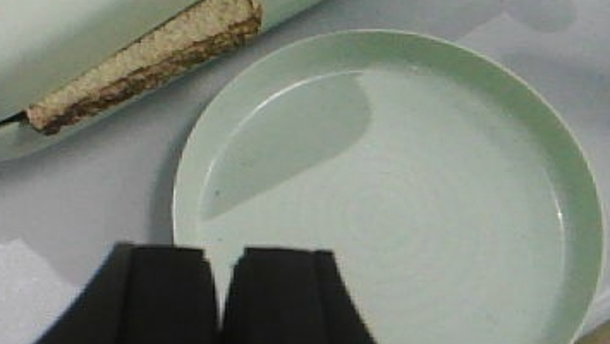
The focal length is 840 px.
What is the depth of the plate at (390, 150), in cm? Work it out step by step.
True size ≈ 18.2 cm
Opposite edges: (219, 94), (585, 314)
Size in pixels = √((585 - 219)² + (314 - 94)²) = 427 px
Depth = focal length × true size / size in pixels = 840 × 18.2 / 427 = 35.8 cm
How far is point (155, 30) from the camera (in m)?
0.353
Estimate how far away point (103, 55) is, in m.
0.345
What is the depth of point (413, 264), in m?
0.369
